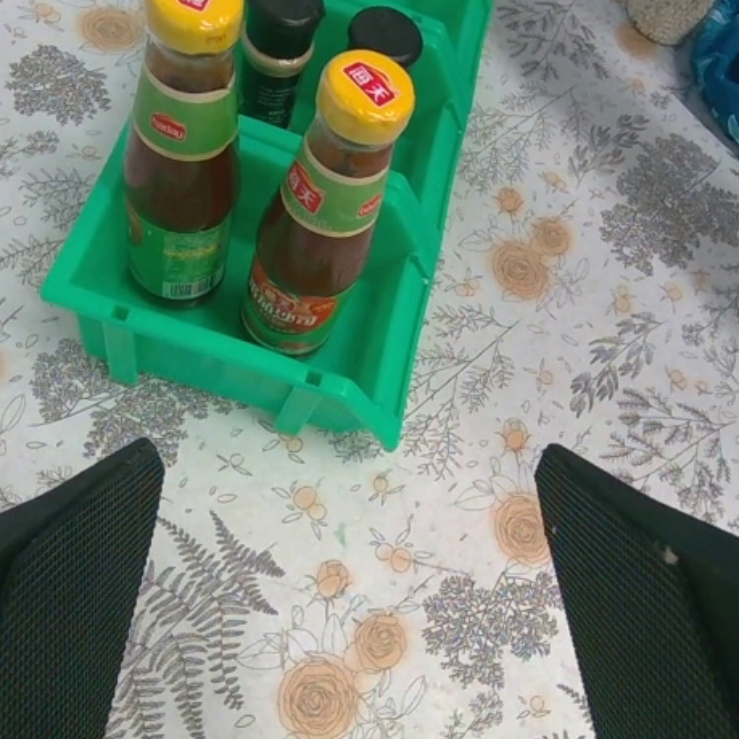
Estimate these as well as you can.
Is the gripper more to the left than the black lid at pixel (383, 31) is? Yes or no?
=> Yes.
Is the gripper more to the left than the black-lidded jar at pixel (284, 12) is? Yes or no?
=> No.
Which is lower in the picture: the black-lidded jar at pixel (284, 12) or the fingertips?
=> The fingertips.
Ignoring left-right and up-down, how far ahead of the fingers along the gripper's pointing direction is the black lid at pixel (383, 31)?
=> 29.0 cm.
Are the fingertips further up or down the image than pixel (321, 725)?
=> Up.
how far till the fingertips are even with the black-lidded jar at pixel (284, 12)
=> 28.4 cm.
